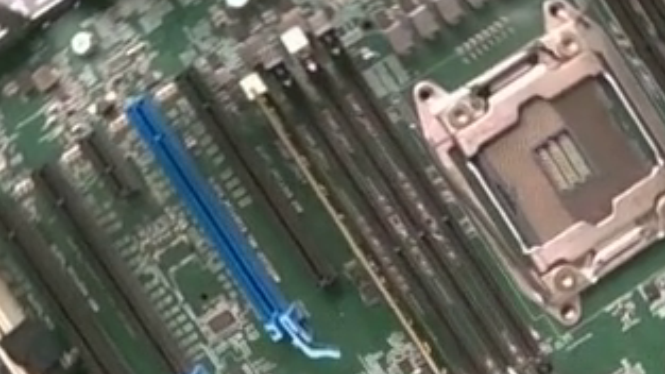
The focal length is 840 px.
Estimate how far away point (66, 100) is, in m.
0.30
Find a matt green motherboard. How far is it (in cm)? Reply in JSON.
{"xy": [440, 128], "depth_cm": 30.3}
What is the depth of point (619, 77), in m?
0.31
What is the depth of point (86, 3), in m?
0.30
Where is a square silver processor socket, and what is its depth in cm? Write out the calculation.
Pixel: (557, 149)
Endpoints: (501, 64), (627, 261)
Span in pixels = √((627 - 501)² + (261 - 64)²) = 234 px
Physical span ≈ 8.4 cm
Distance = focal length · physical span / span in pixels = 840 · 8.4 / 234 = 30.2 cm
